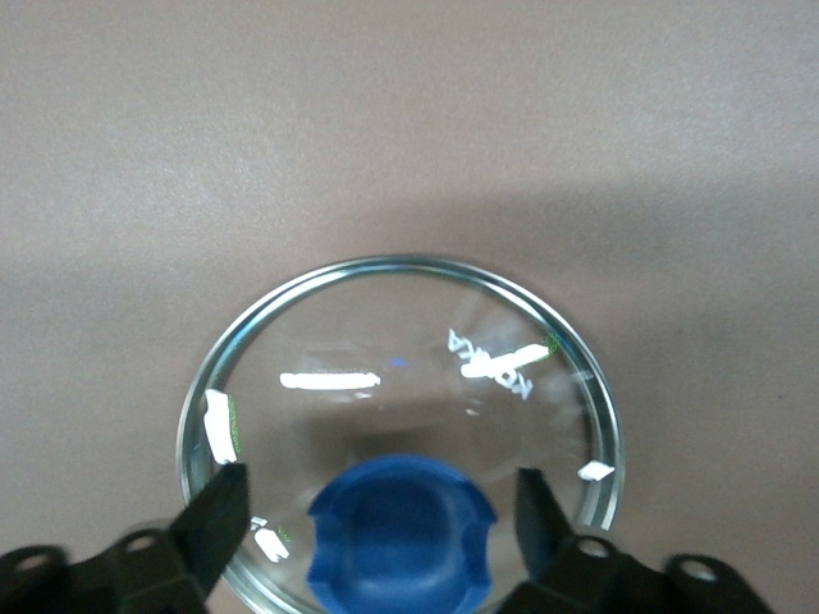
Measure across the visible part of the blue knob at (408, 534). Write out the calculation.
True span ~ 5.2 cm
Opposite edges: (315, 534), (488, 534)
Apparent span = 488 - 315 = 173 px
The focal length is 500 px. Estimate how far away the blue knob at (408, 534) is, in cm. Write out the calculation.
Distance from the camera = focal length * true span / apparent span = 500 * 5.2 / 173 = 15.0 cm
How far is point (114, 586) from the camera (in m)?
0.10
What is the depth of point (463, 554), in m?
0.15
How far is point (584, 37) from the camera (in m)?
0.17
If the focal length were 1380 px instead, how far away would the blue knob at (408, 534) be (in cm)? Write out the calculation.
Distance from the camera = focal length * true span / apparent span = 1380 * 5.2 / 173 = 41.5 cm
